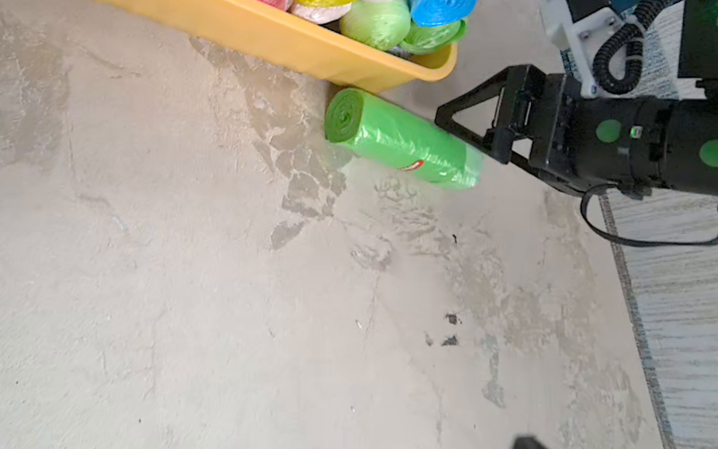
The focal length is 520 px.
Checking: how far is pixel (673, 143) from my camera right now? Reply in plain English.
371 mm or so.
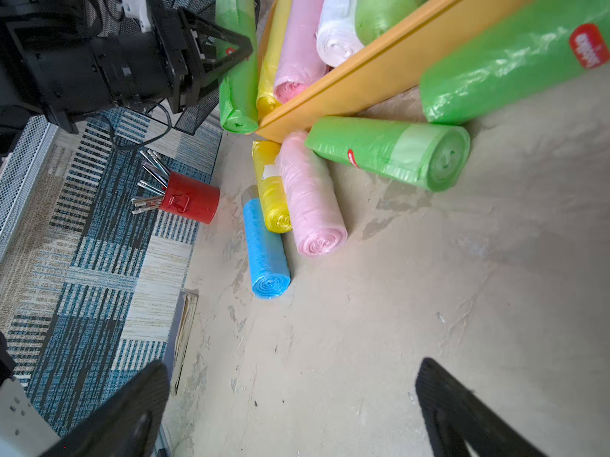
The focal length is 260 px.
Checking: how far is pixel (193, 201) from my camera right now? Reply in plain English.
579 mm or so.
